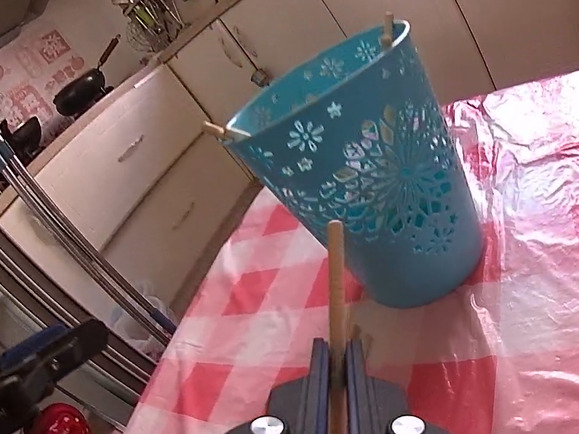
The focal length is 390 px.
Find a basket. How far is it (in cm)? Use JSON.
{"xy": [350, 139], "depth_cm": 17.5}
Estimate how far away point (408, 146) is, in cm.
18.9
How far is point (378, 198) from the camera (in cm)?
19.8
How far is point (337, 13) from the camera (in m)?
1.05
